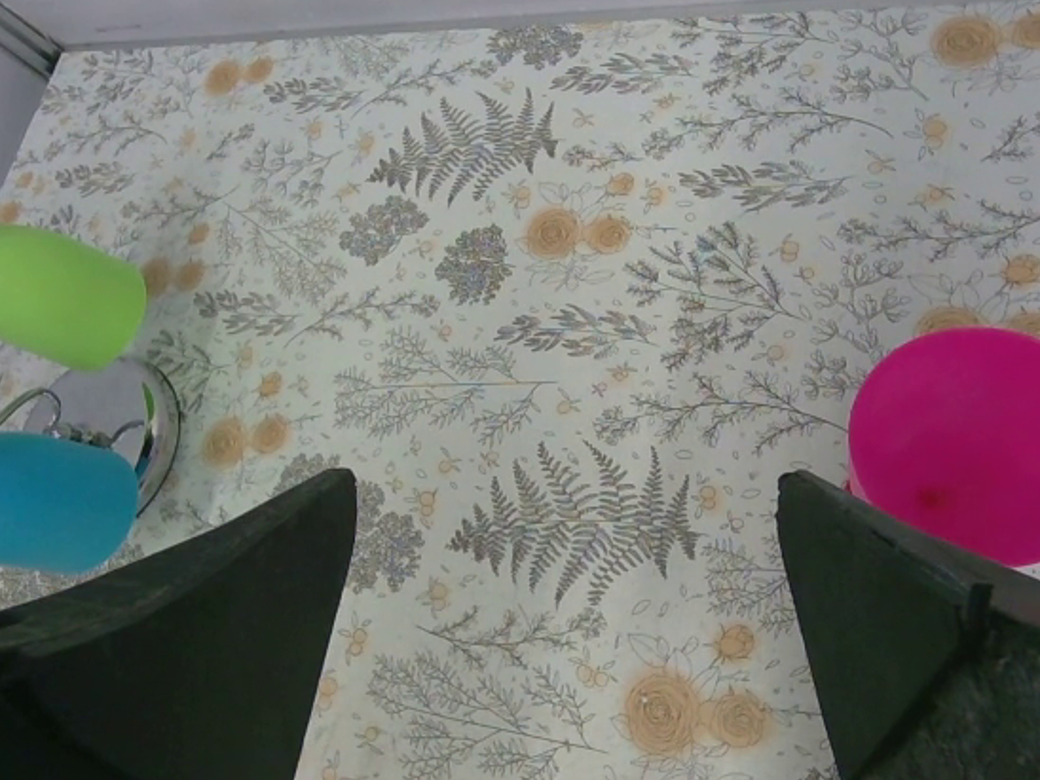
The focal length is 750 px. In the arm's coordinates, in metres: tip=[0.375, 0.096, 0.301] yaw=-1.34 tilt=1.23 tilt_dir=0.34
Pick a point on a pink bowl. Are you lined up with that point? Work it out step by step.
Pink bowl: at (985, 441)
Going straight down, the gripper lands at: (731, 593)
Gap right in the picture ≈ 0.107 m
Gap up in the picture ≈ 0.036 m
Picture right, in the arm's axes = (cos(yaw), sin(yaw)) = (cos(-1.34), sin(-1.34)) = (0.229, -0.973)
Picture up, in the arm's axes = (-sin(yaw), cos(yaw)) = (0.973, 0.229)
Move = gap right × picture right + gap up × picture up = 0.107 × (0.229, -0.973) + 0.036 × (0.973, 0.229) = (0.060, -0.096) m
Target = tip + move = (0.375, 0.096) + (0.060, -0.096) = (0.435, 0.000) m
Length of the move = √(0.060² + (-0.096)²) = 0.113 m
Lined up (within 0.02 m)? 0.113 ≥ 0.02, so no
